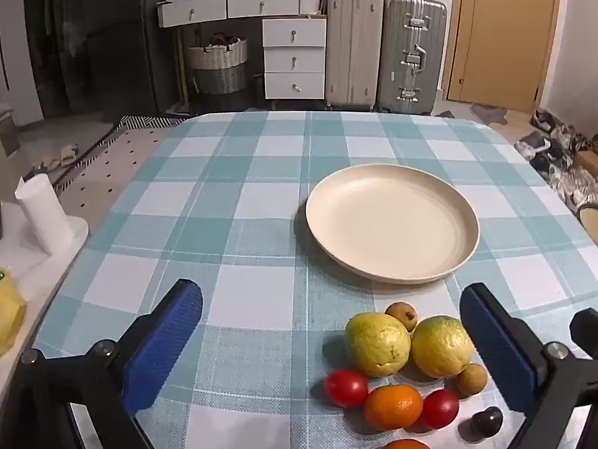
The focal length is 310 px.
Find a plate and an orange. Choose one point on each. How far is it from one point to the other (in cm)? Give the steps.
Plate: at (395, 224), depth ≈ 39.7 cm
Orange: at (393, 405), depth ≈ 18.2 cm
Difference in the image plane ≈ 12.0 cm
Depth difference = 39.7 − 18.2 = 21.5 cm
Straight-line distance = √(difference in the image plane² + depth difference²) = √(12.0² + 21.5²) = 24.6 cm
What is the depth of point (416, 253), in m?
0.36
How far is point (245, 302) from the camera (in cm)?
29.5
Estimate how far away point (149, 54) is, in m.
1.60
